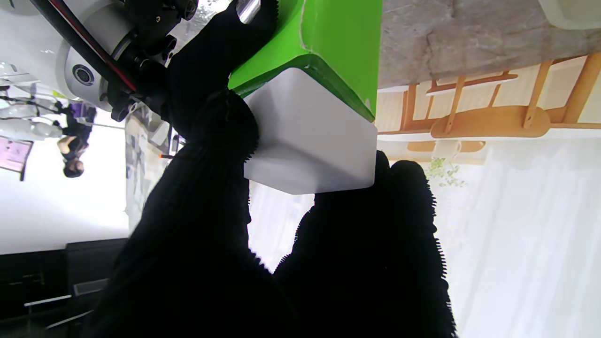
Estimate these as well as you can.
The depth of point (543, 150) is 14.0 in.
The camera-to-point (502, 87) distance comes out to 17.1 in.
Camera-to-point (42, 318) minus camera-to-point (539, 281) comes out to 95.2 in.
